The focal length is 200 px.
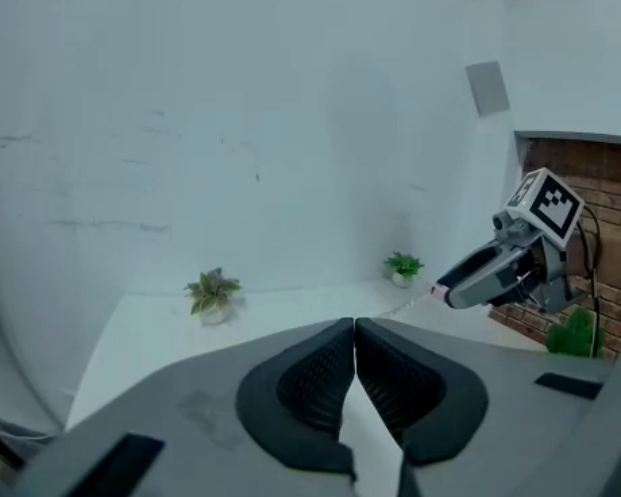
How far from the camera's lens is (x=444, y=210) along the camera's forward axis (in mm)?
641

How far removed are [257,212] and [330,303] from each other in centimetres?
25.1

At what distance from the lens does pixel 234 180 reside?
367 mm

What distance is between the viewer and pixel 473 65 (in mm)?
434

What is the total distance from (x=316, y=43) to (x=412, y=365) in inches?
21.30

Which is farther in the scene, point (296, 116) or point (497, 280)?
point (296, 116)

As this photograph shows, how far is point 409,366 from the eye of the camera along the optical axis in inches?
2.54

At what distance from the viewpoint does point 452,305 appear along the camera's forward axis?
0.608ft

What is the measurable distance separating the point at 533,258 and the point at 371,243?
0.41 m

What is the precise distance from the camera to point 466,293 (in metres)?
0.17

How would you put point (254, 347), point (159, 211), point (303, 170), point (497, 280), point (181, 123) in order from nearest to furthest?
point (254, 347)
point (497, 280)
point (181, 123)
point (159, 211)
point (303, 170)

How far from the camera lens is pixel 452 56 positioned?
0.44 metres

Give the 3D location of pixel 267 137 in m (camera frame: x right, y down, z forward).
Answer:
(-0.088, -0.211, 0.361)

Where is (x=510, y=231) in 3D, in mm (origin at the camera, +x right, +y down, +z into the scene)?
(230, -12, 168)

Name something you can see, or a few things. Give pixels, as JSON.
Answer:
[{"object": "brick wall", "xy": [614, 178]}]

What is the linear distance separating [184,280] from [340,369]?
1.300 ft

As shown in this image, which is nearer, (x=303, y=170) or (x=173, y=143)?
(x=173, y=143)

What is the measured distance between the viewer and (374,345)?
3.35 inches
